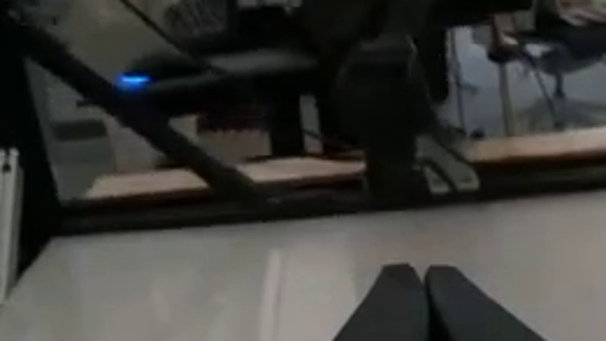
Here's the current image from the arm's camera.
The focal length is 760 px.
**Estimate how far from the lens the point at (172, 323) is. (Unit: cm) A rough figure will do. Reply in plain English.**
59cm from the camera.

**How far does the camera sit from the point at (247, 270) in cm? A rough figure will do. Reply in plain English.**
Close to 65cm.

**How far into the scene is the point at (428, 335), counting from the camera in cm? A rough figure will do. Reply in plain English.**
The point at (428, 335) sits about 8cm away.

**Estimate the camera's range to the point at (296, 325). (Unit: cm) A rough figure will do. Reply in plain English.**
I'd estimate 57cm.

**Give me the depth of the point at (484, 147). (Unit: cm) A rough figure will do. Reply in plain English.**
82cm, roughly.

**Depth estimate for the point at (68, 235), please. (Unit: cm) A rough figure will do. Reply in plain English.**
Roughly 75cm.

